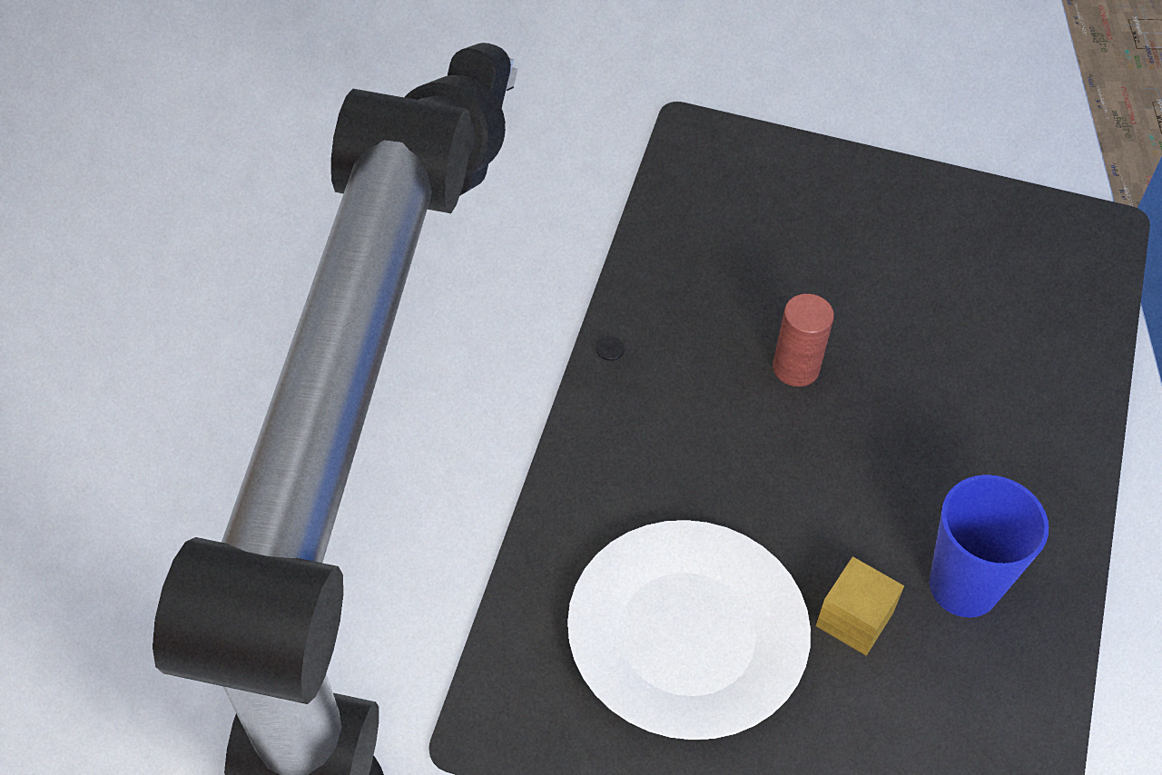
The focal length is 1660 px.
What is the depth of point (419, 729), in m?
1.151
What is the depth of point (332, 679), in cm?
117.0
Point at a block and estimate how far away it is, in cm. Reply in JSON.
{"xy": [859, 605], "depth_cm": 116.8}
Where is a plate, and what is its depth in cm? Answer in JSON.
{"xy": [689, 630], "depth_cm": 119.4}
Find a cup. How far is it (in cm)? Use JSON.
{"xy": [989, 534], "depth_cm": 121.2}
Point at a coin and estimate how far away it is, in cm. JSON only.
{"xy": [610, 348], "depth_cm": 133.8}
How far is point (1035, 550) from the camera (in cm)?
114.4
